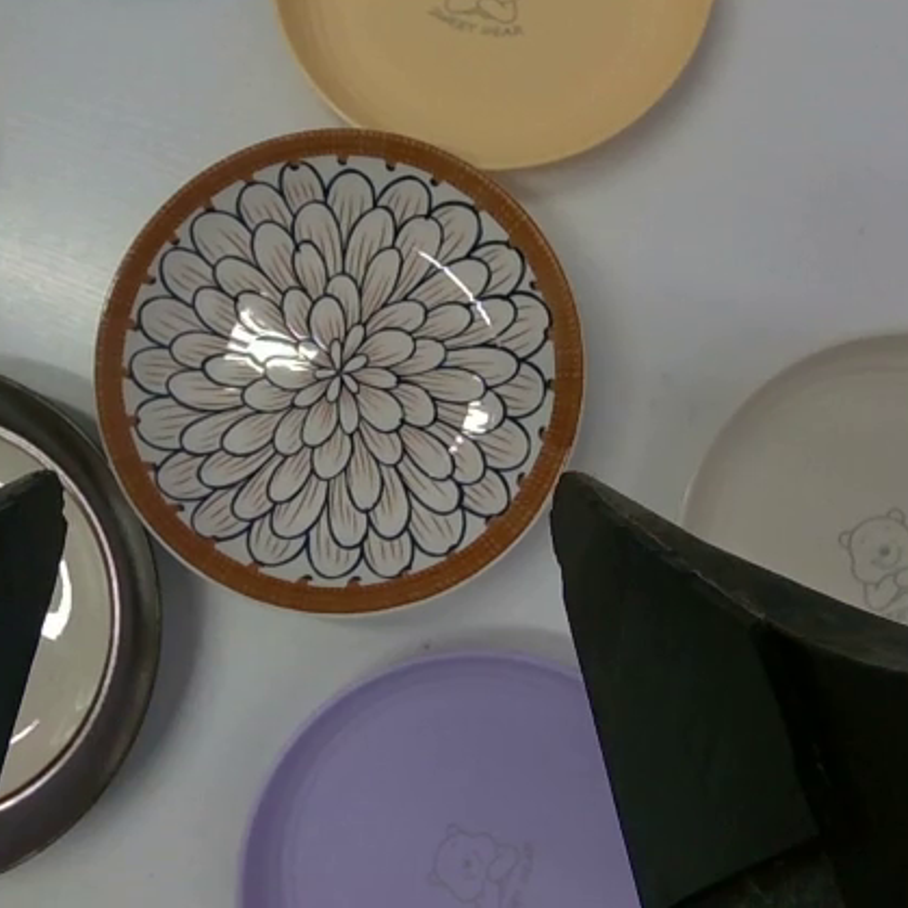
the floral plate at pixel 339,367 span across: 8.0 inches.
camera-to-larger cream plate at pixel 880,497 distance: 14.4 inches.
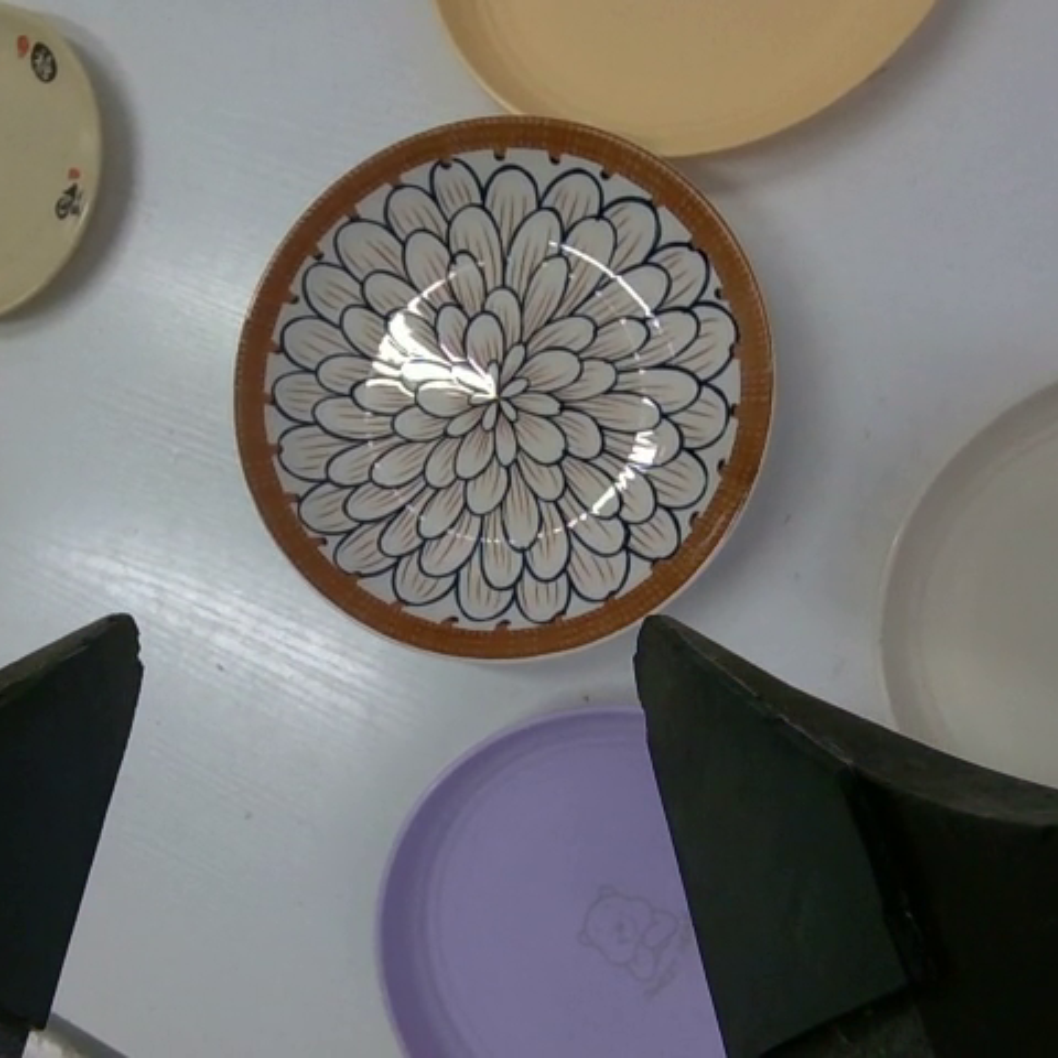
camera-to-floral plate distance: 13.8 inches.
